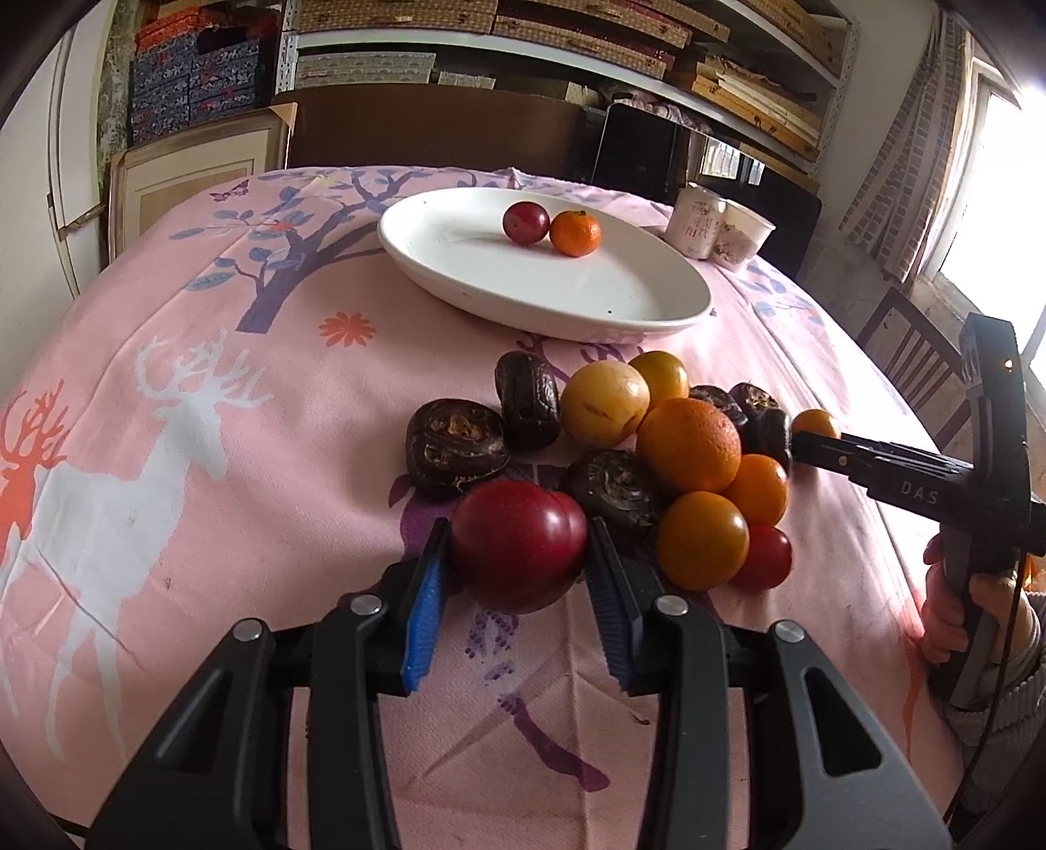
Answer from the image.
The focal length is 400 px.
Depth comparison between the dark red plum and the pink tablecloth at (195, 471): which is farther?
The pink tablecloth.

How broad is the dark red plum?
Around 1.4 in.

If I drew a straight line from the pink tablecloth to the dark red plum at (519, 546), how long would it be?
Around 5.5 in.

